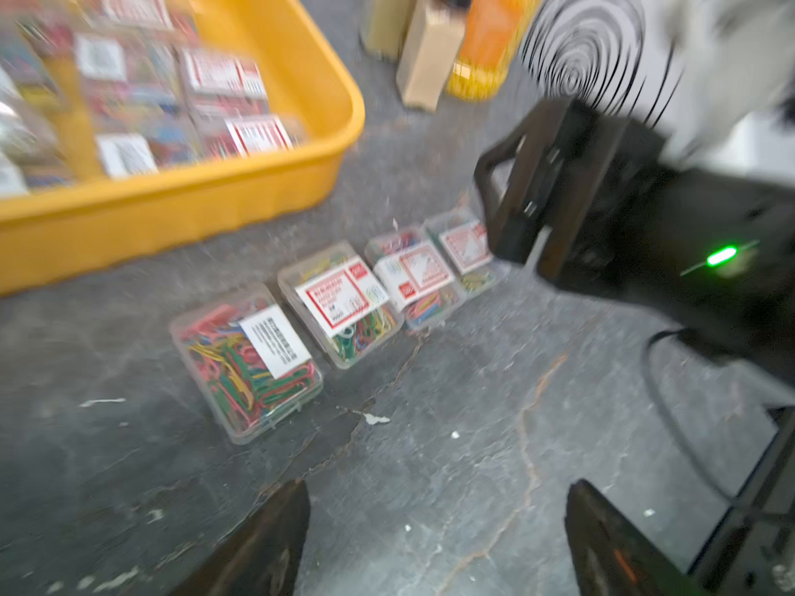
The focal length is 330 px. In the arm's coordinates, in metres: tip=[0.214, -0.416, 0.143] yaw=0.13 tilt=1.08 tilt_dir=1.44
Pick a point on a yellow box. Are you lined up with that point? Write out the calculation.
Yellow box: pixel (248, 189)
Going straight down, the gripper lands at: (350, 504)
Gap right in the image ≈ -0.088 m
Gap up in the image ≈ 0.144 m
Image right, in the arm's axes = (cos(yaw), sin(yaw)) = (cos(0.13), sin(0.13)) = (0.992, 0.130)
Image up, in the arm's axes = (-sin(yaw), cos(yaw)) = (-0.130, 0.992)
Move = gap right × image right + gap up × image up = -0.088 × (0.992, 0.130) + 0.144 × (-0.130, 0.992) = (-0.106, 0.131) m
Target = tip + move = (0.214, -0.416) + (-0.106, 0.131) = (0.108, -0.285) m
Distance to move = √((-0.106)² + 0.131²) = 0.169 m
Lined up (within 0.02 m)? 0.169 ≥ 0.02, so no
